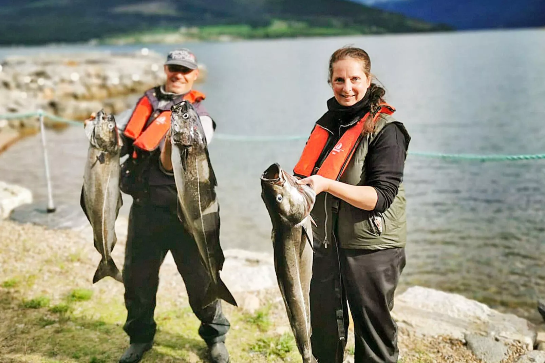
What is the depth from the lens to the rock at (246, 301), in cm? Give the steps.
Edge pixels: (237, 301), (260, 301)
True size across the line of sight ≈ 27.3 cm
Size in the image = 260 - 237 = 23 px
Focal length ≈ 490 px
Distance from the camera = focal length * true size / size in the image = 490 * 27.3 / 23 = 581.6 cm
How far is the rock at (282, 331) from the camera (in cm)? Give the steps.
Edge pixels: (274, 331), (290, 329)
True size across the line of sight ≈ 16.9 cm
Size in the image = sqrt((290 - 274)^2 + (331 - 329)^2) = 16 px
Distance from the camera = focal length * true size / size in the image = 490 * 16.9 / 16 = 517.6 cm
